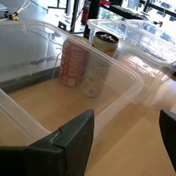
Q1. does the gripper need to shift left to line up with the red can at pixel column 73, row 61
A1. yes

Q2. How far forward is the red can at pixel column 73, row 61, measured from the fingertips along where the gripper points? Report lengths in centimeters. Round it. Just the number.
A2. 27

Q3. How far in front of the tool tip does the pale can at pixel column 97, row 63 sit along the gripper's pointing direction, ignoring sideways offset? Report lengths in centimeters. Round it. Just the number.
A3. 22

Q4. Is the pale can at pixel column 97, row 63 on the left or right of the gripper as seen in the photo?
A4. left

